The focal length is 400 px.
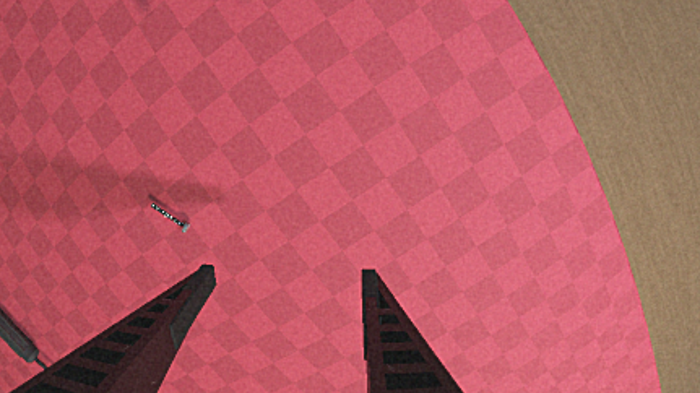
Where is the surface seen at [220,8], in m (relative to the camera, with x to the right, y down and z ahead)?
(-0.070, -0.099, 0.190)

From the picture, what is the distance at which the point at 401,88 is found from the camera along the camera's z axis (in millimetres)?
203

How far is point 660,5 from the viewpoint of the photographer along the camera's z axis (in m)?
0.928

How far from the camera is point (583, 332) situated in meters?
0.250

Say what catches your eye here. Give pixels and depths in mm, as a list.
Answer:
- screwdriver [7, 330]: 241 mm
- bolt [171, 218]: 219 mm

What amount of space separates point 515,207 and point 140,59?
0.234 m

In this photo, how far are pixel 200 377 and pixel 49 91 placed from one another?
0.223m

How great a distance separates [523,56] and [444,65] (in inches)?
1.85

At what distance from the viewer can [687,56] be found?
972 millimetres

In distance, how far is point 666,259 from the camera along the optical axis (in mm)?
1188

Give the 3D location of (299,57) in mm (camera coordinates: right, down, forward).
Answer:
(-26, -72, 198)

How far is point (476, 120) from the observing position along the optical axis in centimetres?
20.7

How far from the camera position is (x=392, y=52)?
197 mm

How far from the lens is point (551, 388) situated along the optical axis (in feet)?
0.872
